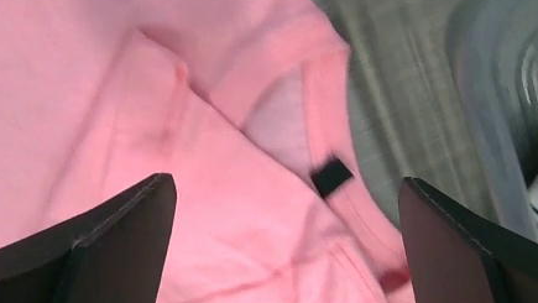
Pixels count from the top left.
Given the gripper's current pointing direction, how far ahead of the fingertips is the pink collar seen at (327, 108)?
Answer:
8.7 centimetres.
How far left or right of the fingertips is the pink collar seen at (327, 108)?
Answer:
2.0 centimetres to the right.
